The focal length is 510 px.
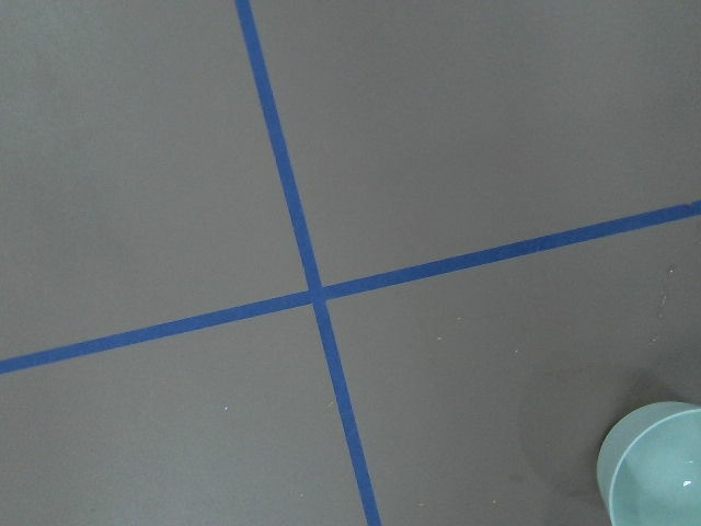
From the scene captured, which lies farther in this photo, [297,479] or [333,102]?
[297,479]

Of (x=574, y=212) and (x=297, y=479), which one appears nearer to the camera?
(x=574, y=212)

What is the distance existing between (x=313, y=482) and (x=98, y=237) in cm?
24.4

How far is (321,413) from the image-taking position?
0.38 meters

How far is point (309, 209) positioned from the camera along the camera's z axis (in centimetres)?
36.7

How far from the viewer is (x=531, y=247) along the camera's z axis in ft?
1.19

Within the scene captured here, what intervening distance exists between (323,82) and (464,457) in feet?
0.96

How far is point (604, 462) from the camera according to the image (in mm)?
357

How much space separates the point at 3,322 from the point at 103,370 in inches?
3.32

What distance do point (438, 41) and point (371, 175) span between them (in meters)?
0.10

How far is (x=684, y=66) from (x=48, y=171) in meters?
0.46

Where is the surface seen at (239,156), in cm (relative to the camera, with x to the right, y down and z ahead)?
(-8.0, -7.8, 36.5)

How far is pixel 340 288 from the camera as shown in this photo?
0.37 metres

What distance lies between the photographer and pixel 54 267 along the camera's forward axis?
0.38 meters

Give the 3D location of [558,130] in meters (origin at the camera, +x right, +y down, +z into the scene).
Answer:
(0.145, -0.094, 0.355)

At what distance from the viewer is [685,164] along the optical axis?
35.3 centimetres

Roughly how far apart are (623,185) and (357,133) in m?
0.19

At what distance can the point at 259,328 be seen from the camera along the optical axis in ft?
1.23

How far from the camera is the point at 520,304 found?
0.37 meters

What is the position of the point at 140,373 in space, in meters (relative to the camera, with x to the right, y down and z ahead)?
(-0.158, 0.081, 0.383)
